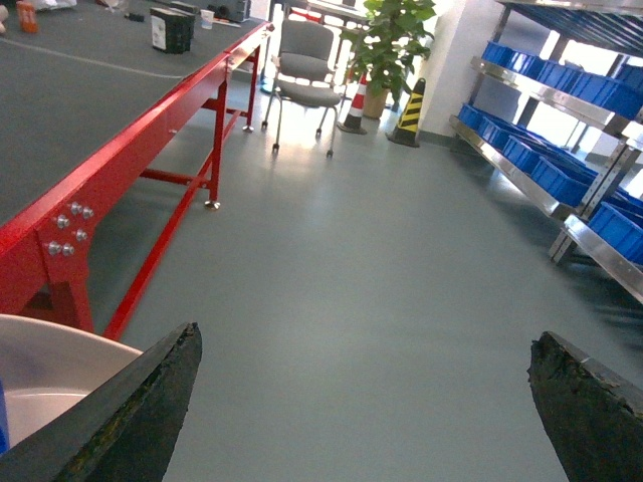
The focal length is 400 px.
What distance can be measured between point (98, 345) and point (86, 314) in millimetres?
513

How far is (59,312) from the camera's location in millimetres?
626

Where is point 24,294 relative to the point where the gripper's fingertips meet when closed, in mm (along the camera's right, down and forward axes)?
(-393, 35, 407)

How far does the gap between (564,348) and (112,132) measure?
0.924 metres

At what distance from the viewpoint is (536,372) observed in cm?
9.4

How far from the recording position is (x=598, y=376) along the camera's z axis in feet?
0.264

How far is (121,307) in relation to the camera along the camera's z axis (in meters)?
1.286

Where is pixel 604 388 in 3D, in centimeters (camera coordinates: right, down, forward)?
(5.3, 2.7, 7.7)

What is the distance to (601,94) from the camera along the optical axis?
90.37 inches

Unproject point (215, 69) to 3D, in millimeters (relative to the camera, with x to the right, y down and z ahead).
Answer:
(-421, -677, 1509)

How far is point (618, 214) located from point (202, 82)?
83.49 inches

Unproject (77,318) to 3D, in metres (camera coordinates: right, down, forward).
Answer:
(-0.408, 0.114, 0.657)

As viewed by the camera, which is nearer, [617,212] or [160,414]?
[160,414]

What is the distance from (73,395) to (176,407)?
0.204 meters

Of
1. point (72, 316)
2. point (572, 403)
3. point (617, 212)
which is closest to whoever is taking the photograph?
point (572, 403)

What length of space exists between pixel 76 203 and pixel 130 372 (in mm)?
636

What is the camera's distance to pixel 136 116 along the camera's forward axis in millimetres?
909

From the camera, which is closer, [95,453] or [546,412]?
[95,453]

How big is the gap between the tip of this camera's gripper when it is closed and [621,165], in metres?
2.750

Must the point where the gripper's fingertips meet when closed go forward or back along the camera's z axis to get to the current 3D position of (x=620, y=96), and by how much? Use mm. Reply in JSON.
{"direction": "forward", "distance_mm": 2142}

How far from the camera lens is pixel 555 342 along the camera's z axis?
0.090 m

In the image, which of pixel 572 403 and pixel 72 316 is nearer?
pixel 572 403

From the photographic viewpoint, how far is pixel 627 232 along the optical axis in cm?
203.2

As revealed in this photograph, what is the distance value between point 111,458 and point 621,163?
2810mm

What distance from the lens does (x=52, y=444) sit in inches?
2.42

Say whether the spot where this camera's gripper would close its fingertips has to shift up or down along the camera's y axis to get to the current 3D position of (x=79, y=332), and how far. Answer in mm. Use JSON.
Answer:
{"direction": "down", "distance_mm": 28}

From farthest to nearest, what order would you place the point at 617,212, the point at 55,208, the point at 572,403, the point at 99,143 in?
the point at 617,212
the point at 99,143
the point at 55,208
the point at 572,403
